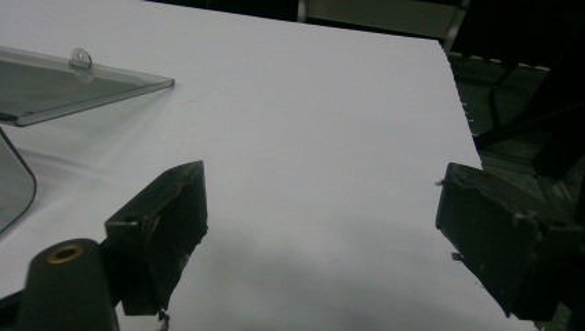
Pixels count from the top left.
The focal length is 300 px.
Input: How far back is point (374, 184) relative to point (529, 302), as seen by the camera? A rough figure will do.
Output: Depth difference is 12 cm.
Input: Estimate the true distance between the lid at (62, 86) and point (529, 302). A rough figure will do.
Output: That's roughly 30 cm.
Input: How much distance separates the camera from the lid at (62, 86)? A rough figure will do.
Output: Its depth is about 23 cm.
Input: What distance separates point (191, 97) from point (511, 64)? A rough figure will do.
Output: Looks like 190 cm.
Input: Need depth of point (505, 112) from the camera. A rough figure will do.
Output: It's roughly 141 cm from the lens.
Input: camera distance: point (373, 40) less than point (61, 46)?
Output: No
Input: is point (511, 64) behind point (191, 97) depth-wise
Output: Yes
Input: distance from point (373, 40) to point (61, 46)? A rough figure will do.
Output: 33 cm or so.
